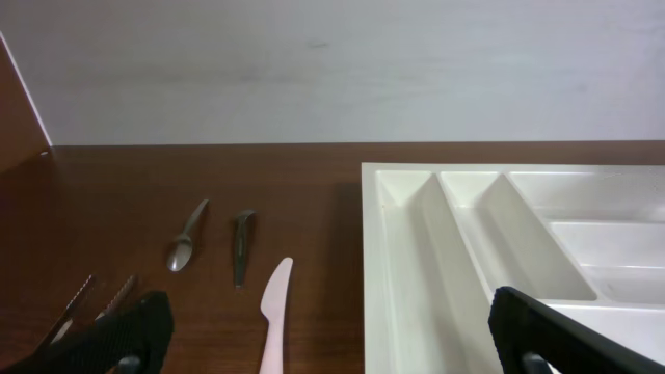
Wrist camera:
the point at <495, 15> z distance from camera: 0.52 meters.
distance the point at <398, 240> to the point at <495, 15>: 0.39 meters.
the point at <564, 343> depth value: 0.07 meters.
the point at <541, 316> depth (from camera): 0.07 meters.
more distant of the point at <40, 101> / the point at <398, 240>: The point at <40, 101>.
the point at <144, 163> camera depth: 0.56 meters.
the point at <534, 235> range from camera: 0.33 meters.
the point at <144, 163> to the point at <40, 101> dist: 0.23 meters.
